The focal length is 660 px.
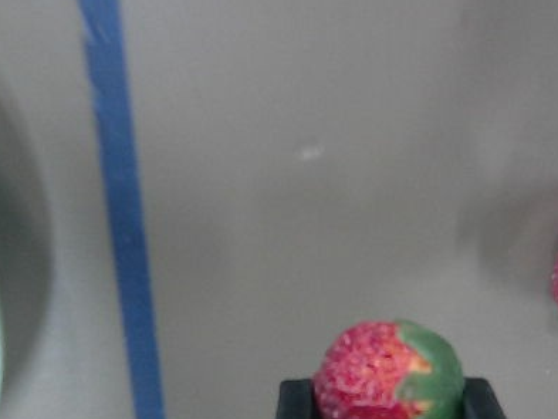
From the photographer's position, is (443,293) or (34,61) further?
(443,293)

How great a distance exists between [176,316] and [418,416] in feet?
0.304

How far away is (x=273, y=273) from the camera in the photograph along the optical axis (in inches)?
7.66

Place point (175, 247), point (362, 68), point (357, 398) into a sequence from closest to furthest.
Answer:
point (357, 398) → point (362, 68) → point (175, 247)

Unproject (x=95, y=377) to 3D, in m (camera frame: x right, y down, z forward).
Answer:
(-0.057, 0.052, 0.209)

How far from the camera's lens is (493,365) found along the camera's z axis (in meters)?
0.206

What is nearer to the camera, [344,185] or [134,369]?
[344,185]

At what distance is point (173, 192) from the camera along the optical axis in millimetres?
186

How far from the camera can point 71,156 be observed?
0.182m

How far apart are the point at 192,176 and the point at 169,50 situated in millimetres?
33

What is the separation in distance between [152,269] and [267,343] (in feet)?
0.136

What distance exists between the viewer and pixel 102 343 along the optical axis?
20.4 centimetres

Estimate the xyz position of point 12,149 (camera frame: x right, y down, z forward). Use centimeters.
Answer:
(-6.9, -1.5, 18.1)

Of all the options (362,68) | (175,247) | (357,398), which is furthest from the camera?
(175,247)

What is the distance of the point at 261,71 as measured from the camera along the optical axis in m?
0.173

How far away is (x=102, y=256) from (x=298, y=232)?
2.20 inches

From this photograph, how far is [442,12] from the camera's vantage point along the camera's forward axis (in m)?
0.166

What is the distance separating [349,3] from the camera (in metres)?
0.166

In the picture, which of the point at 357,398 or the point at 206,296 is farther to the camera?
the point at 206,296

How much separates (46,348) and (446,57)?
0.144 metres

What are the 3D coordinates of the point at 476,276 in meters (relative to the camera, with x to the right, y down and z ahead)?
(0.059, 0.020, 0.194)

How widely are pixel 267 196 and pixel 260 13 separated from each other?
48 mm

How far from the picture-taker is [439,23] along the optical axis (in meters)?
0.167
